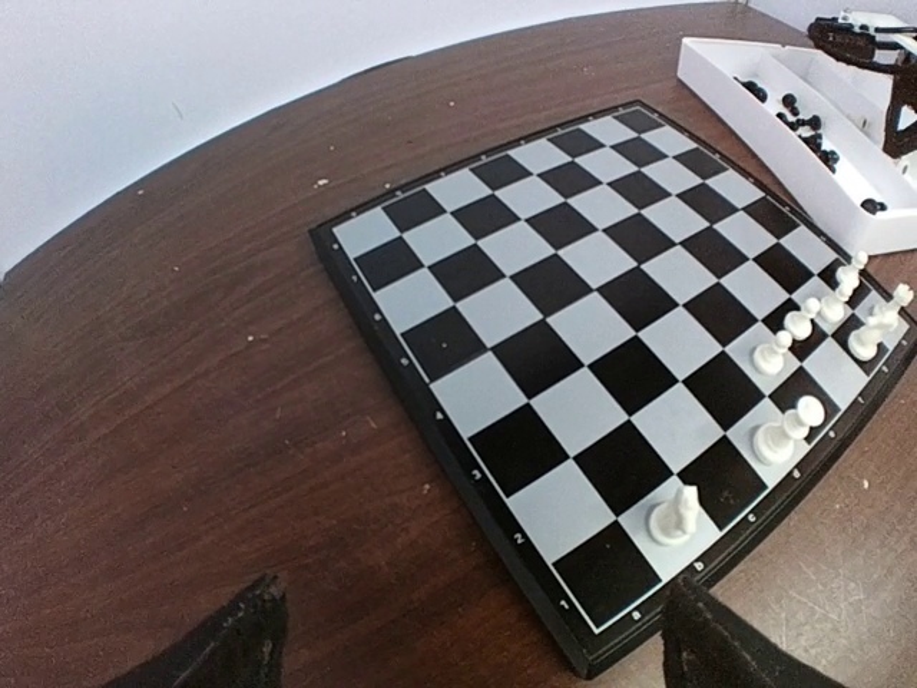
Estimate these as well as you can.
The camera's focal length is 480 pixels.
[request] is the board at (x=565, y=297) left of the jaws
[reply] No
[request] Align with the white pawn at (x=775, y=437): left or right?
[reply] Aligning the TCP with the white pawn at (x=775, y=437) requires a shift to the right.
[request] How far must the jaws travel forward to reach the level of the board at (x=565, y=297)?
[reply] In the pointing direction, the distance still to close between the jaws and the board at (x=565, y=297) is 166 millimetres.
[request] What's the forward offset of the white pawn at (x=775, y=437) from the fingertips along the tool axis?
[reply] Projected onto the approach axis, the distance from the fingertips to the white pawn at (x=775, y=437) comes to 87 millimetres.
